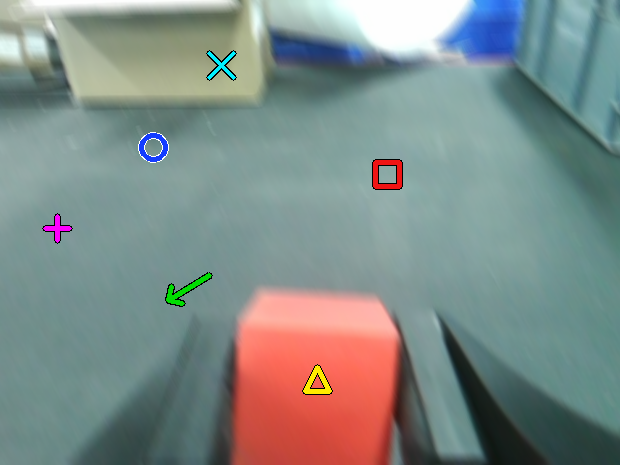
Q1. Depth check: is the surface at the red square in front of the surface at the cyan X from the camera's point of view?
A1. yes

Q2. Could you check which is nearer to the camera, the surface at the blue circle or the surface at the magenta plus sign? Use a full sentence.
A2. Between the surface at the blue circle and the surface at the magenta plus sign, the one more in the foreground is the surface at the magenta plus sign.

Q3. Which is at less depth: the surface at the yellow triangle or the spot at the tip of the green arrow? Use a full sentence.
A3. Comparing the surface at the yellow triangle with the spot at the tip of the green arrow, the nearer to the camera is the surface at the yellow triangle.

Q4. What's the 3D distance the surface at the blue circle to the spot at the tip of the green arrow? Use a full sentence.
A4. Measured point to point, the surface at the blue circle and the spot at the tip of the green arrow are 0.469 meters apart.

